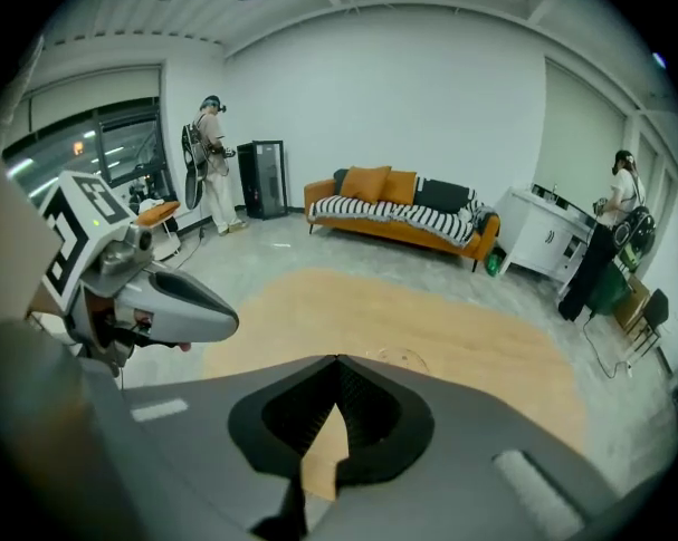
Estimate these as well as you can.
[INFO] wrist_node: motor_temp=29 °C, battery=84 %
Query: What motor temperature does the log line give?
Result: 29 °C
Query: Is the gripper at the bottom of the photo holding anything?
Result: No, nothing can be seen held in the gripper.
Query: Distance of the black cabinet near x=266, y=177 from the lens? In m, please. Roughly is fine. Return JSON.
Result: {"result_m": 1.9}
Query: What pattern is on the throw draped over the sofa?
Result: Black and white stripes
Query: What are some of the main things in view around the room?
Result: Two people, a sofa, cushions, cabinets, a rug, a chair
